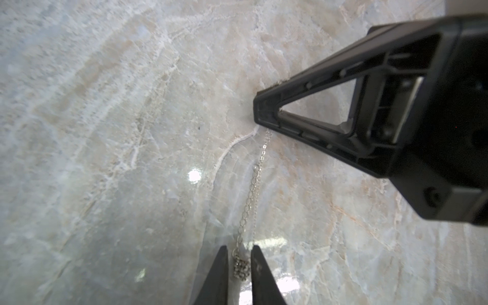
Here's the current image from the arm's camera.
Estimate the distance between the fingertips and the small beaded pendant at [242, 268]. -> 1.2 centimeters
